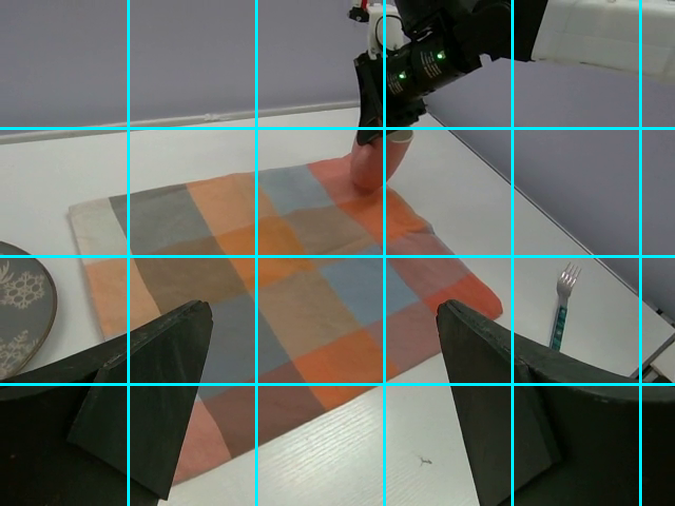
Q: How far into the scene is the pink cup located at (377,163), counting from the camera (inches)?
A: 24.0
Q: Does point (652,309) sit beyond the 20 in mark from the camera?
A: Yes
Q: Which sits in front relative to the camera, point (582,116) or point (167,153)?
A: point (167,153)
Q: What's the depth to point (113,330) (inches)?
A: 16.7
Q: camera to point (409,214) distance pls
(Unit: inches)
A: 26.4
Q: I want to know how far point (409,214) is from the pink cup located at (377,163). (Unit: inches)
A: 4.3
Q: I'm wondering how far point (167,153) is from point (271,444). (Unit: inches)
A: 18.1
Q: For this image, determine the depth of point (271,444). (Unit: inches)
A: 15.6
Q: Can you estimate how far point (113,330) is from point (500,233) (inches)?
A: 23.6
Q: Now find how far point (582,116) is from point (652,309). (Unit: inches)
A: 14.2
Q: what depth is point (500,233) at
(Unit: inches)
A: 28.1
